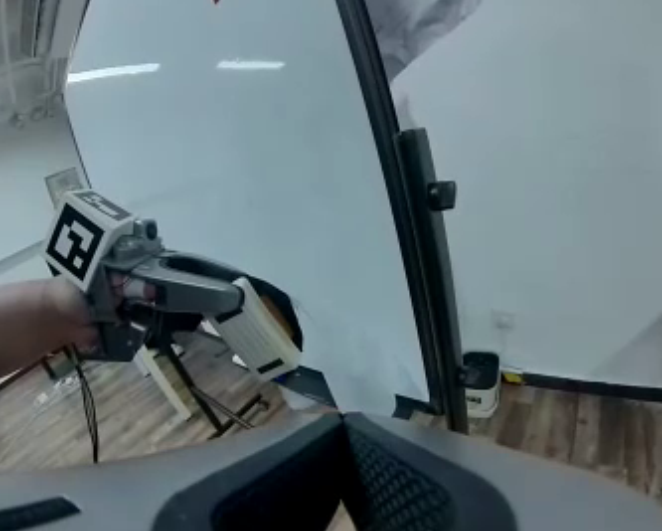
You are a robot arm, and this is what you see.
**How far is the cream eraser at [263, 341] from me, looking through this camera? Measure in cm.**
Estimated at 29.0 centimeters.

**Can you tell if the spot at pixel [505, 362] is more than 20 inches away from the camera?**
Yes

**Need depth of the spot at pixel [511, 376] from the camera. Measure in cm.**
About 121.3 centimeters from the camera.

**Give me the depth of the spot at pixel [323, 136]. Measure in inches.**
I'd estimate 11.1 inches.

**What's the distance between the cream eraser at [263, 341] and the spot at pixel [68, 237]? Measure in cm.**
Roughly 20.3 centimeters in a straight line.

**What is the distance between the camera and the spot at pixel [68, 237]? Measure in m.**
0.212 meters, roughly.

